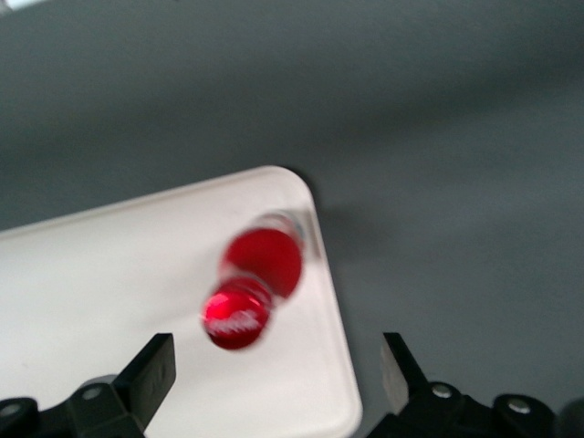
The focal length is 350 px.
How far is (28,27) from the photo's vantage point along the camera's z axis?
29.7 cm

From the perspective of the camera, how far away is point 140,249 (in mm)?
320

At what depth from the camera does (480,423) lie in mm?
90

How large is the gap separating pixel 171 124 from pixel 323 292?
0.666 feet

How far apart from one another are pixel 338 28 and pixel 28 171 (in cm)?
30.2

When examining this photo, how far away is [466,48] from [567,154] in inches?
5.19

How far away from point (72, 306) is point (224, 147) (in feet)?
0.677

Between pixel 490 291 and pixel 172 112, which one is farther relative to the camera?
pixel 490 291

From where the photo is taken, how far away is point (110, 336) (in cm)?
32.9

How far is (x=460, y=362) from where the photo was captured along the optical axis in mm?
336

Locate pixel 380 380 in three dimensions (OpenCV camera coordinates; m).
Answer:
(0.081, 0.155, 0.338)

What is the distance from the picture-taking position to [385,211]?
318mm

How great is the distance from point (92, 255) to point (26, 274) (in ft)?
0.212

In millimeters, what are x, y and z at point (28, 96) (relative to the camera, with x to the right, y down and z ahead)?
(-234, -108, 304)

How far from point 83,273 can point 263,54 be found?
25.6 cm

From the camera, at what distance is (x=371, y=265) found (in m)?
0.324

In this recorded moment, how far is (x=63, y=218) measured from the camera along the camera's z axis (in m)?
0.317

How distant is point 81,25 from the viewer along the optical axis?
0.297 metres

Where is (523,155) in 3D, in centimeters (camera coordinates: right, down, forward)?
(20.4, -5.7, 31.3)

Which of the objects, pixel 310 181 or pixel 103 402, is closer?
pixel 103 402

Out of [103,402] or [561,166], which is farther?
[561,166]
